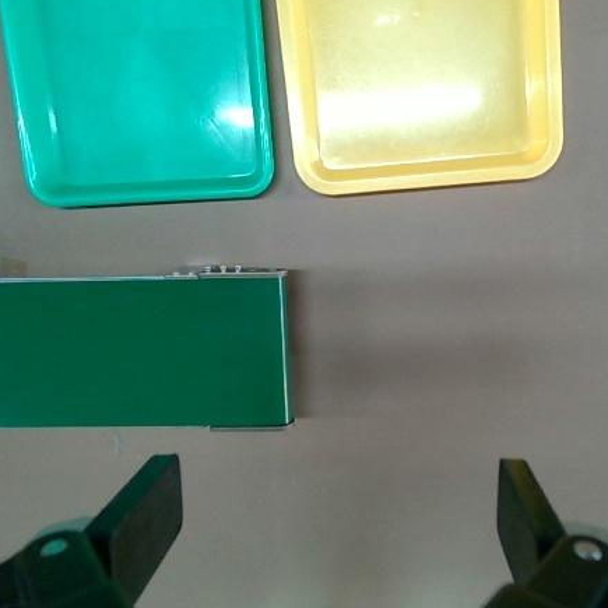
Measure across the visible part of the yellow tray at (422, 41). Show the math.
Actual size: about 26.6 cm
Edge pixels: (284, 66), (559, 56)
Apparent size = sqrt((559 - 284)^2 + (66 - 56)^2) = 275 px
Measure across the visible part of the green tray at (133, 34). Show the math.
Actual size: about 25.2 cm
Edge pixels: (10, 73), (264, 60)
Apparent size = sqrt((264 - 10)^2 + (73 - 60)^2) = 254 px
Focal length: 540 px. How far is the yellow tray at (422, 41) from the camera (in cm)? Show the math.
Distance from the camera = focal length * actual size / apparent size = 540 * 26.6 / 275 = 52.2 cm
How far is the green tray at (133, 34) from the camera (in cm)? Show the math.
Distance from the camera = focal length * actual size / apparent size = 540 * 25.2 / 254 = 53.6 cm
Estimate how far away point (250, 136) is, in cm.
55.5
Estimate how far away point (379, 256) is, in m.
0.574
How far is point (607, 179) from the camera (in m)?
0.557
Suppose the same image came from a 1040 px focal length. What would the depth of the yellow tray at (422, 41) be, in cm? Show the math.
Distance from the camera = focal length * actual size / apparent size = 1040 * 26.6 / 275 = 100.6 cm
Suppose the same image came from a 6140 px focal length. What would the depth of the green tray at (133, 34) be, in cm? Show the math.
Distance from the camera = focal length * actual size / apparent size = 6140 * 25.2 / 254 = 609.2 cm
